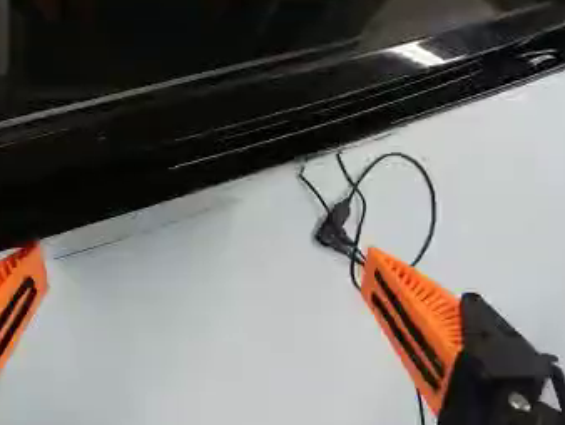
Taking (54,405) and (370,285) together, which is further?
(54,405)

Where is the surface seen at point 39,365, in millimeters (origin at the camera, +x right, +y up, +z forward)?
(-507, -324, 791)

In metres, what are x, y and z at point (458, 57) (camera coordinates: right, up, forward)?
(0.094, 0.085, 0.231)

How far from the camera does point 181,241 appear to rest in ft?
3.09

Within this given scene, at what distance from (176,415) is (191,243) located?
0.38m

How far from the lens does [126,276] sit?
0.88 meters

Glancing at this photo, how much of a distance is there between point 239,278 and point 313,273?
19.7 cm

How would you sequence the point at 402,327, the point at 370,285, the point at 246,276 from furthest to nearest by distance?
the point at 246,276 → the point at 370,285 → the point at 402,327

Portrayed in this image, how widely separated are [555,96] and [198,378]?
145.1cm

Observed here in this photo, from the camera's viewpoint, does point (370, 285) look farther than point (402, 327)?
Yes

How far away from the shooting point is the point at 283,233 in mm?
1054

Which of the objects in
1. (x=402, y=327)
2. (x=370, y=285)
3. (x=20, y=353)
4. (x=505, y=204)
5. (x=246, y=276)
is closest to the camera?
(x=402, y=327)

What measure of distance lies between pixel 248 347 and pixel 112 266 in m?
0.37

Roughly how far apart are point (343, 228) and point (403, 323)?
967mm

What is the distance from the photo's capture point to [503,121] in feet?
4.55

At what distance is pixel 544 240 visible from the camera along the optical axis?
1393mm

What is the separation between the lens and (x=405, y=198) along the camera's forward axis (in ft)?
3.98

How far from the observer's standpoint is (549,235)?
1403mm

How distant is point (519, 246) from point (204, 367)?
0.99 metres

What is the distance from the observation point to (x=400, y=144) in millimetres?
1228

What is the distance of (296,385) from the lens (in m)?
1.03

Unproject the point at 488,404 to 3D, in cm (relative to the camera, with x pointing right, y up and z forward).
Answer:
(5.4, -5.1, 12.5)

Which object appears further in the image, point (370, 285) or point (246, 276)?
point (246, 276)
